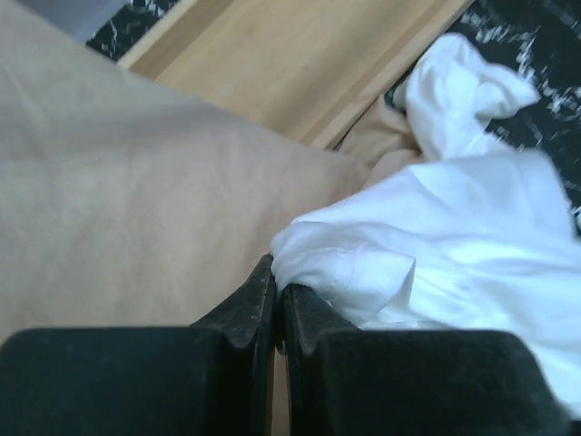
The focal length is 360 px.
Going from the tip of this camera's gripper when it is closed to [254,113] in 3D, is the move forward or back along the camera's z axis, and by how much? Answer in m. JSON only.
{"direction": "forward", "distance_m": 0.289}

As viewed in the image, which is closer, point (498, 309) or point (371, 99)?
point (498, 309)

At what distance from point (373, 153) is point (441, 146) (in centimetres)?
7.4

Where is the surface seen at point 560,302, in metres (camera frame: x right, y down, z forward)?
(0.101, 0.030, 0.129)

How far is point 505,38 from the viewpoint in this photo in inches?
17.50

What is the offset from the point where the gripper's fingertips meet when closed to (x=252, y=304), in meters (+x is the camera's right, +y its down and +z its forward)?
(-0.006, 0.003, -0.057)

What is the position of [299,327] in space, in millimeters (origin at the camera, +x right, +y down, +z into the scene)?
(3, 23, 77)

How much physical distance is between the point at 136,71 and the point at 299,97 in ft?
0.637

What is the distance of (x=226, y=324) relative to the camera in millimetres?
79

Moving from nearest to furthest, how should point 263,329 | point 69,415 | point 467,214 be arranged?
point 69,415 < point 263,329 < point 467,214

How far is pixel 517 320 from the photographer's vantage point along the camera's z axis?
128 millimetres

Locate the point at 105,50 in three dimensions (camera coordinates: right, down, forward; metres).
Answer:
(-0.230, -0.220, 0.455)

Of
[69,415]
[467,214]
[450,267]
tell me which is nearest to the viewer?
[69,415]

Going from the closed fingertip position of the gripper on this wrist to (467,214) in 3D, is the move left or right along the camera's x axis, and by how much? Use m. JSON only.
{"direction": "right", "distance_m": 0.078}

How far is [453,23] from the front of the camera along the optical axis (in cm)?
44.6

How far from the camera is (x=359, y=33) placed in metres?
0.445

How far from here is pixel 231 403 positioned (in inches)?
1.97

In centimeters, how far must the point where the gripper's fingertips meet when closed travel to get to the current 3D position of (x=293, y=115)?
32.4

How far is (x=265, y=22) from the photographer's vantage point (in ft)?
1.469

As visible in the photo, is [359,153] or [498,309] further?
[359,153]

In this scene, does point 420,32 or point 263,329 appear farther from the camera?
point 420,32

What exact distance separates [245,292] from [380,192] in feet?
0.234

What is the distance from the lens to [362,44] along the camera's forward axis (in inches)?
17.46

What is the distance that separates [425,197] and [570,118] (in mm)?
430

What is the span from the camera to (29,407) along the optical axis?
29mm

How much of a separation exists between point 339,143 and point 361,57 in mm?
114

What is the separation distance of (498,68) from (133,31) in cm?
44.4
